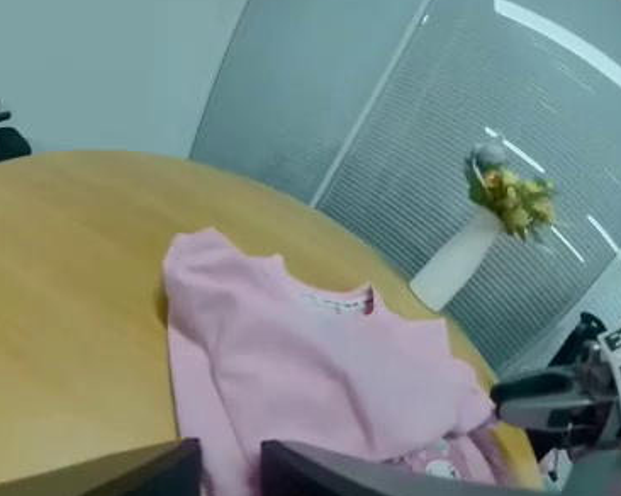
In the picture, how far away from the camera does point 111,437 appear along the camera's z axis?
71 mm

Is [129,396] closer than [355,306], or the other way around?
[129,396]

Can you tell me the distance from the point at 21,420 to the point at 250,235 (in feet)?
1.037

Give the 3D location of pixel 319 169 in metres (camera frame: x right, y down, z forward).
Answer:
(0.052, -0.382, 1.291)

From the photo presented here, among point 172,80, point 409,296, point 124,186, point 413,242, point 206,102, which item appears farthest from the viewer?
point 206,102

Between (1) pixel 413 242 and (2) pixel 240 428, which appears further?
(1) pixel 413 242

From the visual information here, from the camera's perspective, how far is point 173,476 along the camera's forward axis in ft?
0.170

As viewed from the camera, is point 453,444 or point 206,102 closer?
point 453,444

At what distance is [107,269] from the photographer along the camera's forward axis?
0.509ft

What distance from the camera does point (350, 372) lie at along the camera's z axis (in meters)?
0.158

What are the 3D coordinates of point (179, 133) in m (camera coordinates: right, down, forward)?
(-0.868, -0.863, 1.654)

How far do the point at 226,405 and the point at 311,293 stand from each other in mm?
188

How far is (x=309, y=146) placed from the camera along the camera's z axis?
131.3cm

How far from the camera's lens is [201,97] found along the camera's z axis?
5.326 feet

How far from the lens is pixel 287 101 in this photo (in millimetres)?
1355

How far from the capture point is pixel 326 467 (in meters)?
0.061

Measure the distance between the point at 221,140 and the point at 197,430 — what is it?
179.7 cm

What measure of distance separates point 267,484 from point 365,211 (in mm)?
1177

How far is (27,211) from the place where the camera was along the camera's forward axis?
150 mm

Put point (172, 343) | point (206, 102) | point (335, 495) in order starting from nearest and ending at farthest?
point (335, 495) → point (172, 343) → point (206, 102)

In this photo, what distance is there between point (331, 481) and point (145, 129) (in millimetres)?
1998

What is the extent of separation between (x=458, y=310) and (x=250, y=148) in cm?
133.5

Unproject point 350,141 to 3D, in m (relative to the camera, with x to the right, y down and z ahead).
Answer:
(0.191, -0.480, 1.210)
